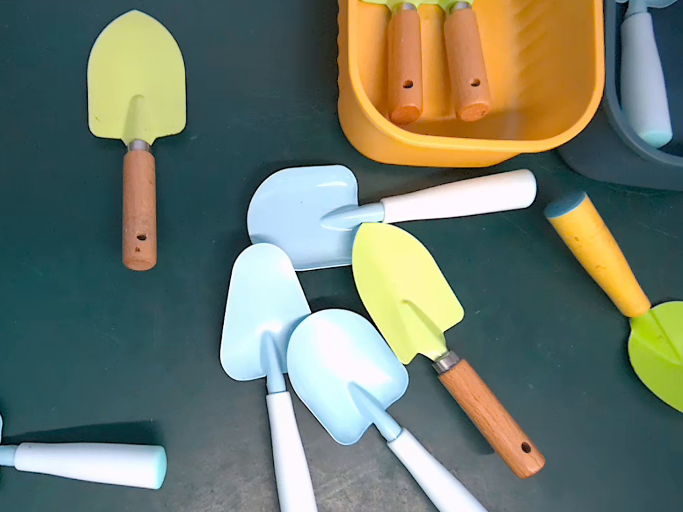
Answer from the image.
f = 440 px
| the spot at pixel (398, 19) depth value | 14 in |
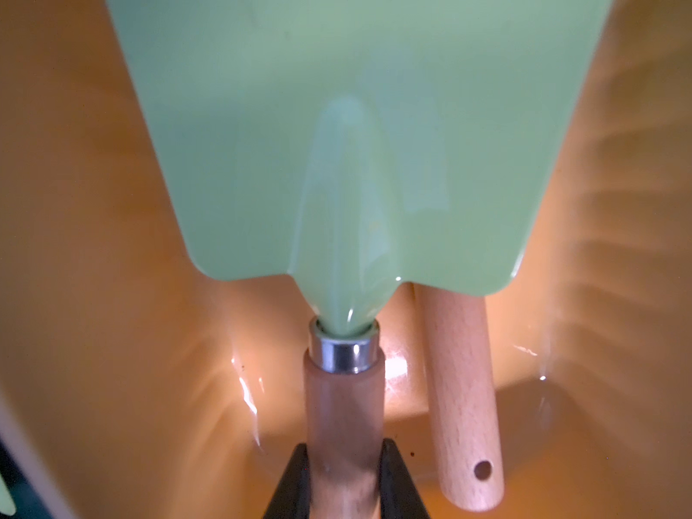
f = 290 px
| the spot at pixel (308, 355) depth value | 3 in |
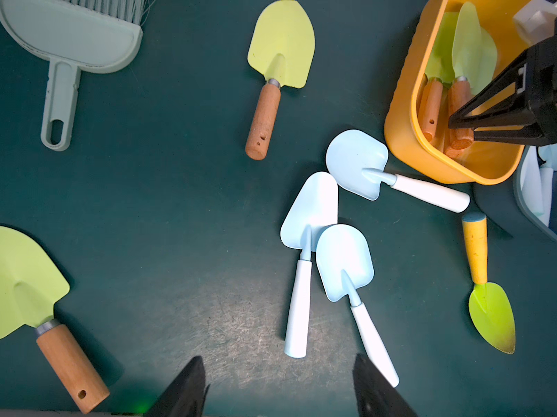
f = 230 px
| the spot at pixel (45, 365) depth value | 9 in |
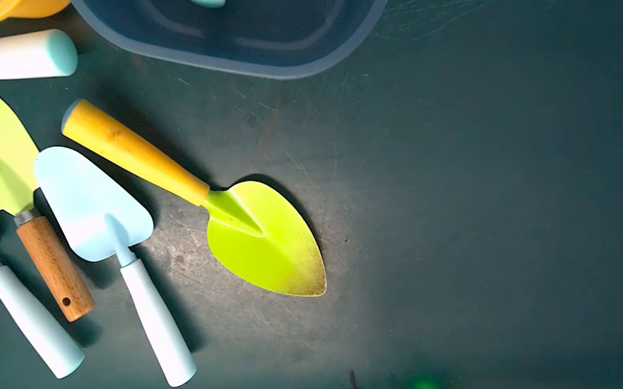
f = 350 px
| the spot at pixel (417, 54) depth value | 10 in |
